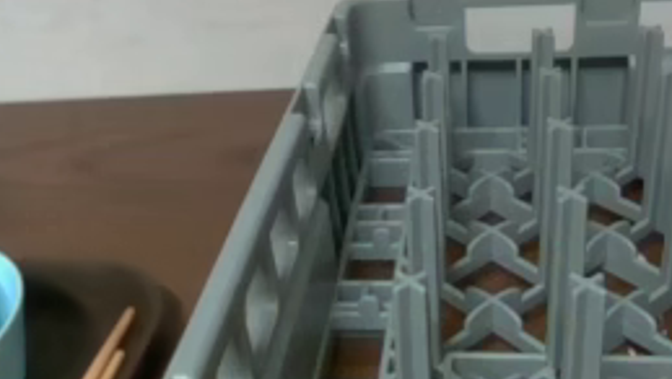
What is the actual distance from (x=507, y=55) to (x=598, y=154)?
76mm

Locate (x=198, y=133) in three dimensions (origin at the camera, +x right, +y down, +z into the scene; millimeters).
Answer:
(-92, -37, 572)

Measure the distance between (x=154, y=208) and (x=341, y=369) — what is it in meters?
0.18

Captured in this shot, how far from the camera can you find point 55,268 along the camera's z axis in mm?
440

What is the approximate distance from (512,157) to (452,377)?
0.17 meters

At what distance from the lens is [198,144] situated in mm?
556

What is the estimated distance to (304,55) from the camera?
0.60 m

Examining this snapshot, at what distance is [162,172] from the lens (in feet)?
1.73

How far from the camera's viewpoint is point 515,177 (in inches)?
17.66

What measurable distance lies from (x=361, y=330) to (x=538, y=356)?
0.264 ft

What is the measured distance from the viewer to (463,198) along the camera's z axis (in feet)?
1.49

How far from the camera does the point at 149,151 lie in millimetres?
555

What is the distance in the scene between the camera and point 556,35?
0.48 meters

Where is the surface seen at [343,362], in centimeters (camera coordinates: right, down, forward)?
(0.4, 7.4, 35.8)

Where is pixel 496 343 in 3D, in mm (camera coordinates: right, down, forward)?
(68, 66, 355)

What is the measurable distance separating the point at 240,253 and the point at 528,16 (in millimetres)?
285

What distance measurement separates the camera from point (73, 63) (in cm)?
62.7

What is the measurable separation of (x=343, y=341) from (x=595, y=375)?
0.13 metres
